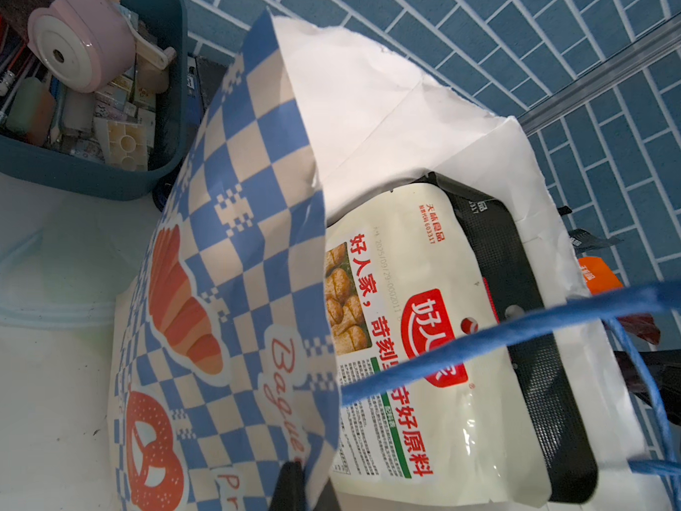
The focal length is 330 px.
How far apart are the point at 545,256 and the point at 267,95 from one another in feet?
0.57

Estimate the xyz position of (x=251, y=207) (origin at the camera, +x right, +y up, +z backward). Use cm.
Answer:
(-2.5, 1.2, -9.1)

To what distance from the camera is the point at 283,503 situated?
0.07 m

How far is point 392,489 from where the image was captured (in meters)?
0.20

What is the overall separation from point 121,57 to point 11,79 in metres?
0.08

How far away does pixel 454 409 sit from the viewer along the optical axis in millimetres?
183

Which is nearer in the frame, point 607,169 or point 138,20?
point 138,20

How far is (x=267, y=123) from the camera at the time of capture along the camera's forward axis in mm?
84

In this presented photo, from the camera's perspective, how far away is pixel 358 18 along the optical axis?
0.46 m

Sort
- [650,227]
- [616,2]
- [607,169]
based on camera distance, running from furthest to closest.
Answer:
[607,169] → [650,227] → [616,2]

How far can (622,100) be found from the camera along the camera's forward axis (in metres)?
0.66

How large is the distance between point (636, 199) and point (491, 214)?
0.59 m

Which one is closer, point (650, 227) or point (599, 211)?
point (650, 227)

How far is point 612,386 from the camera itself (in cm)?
17.2

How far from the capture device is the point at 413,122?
0.572 ft

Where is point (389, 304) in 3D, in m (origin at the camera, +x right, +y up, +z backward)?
(0.028, -0.028, -0.203)

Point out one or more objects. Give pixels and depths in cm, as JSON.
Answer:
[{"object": "bin", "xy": [54, 173], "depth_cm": 24.0}]
